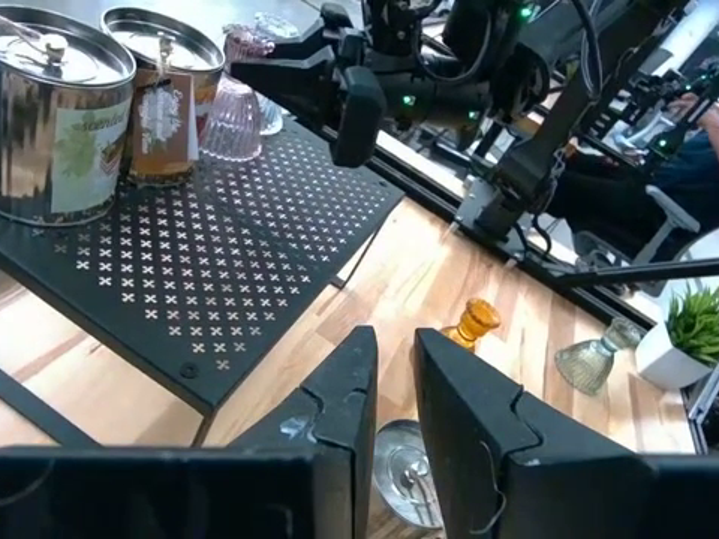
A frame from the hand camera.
the surface at (444, 339) z-depth: 3.9 inches.
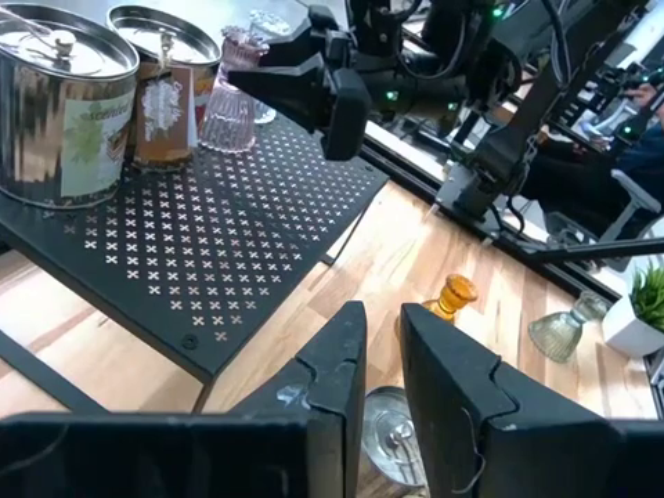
the surface at (653, 300) z-depth: 25.3 inches.
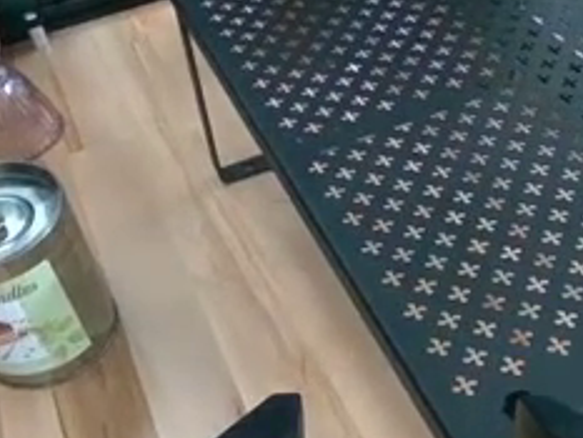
the surface at (484, 366) z-depth: 9.2 inches.
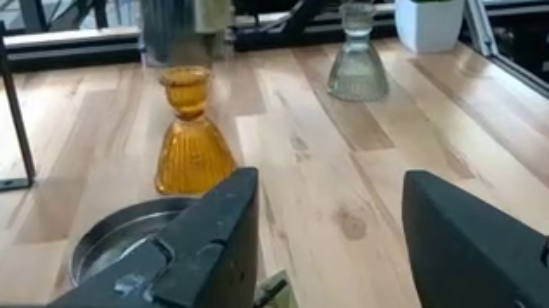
the surface at (267, 111) z-depth: 23.2 inches.
